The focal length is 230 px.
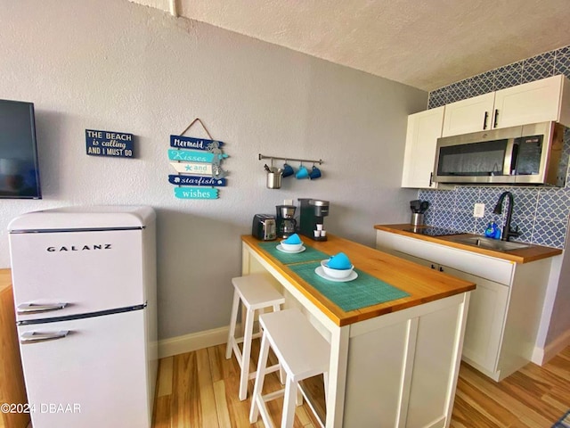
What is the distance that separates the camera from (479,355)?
167 centimetres

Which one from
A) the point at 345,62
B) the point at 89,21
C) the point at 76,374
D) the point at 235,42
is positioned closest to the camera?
the point at 76,374

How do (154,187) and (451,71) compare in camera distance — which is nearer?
(154,187)

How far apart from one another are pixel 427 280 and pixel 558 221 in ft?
4.84

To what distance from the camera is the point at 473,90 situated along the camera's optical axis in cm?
220

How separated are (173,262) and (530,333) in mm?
2724

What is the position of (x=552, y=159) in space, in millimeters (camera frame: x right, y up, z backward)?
(1783, 365, -1555)

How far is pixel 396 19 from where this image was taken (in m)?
1.48

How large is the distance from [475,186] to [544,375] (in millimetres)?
1518

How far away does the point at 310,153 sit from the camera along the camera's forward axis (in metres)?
2.05

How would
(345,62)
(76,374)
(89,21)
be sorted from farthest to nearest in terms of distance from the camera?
(345,62) > (89,21) > (76,374)

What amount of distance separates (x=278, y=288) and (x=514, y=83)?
2.60 meters

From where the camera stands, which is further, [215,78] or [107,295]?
[215,78]

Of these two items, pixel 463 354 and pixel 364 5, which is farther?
pixel 463 354

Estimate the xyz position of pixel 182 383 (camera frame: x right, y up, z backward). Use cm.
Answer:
(-67, -110, -152)

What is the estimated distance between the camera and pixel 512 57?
1.86m

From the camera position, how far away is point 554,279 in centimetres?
173

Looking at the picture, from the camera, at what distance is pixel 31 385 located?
1.01m

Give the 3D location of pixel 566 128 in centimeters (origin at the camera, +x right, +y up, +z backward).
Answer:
(202, 61, -167)

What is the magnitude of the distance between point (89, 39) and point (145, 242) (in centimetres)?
129

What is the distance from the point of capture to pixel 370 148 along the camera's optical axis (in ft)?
7.68

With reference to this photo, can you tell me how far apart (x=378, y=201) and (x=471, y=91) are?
1.31m

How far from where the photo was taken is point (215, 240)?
5.95 feet
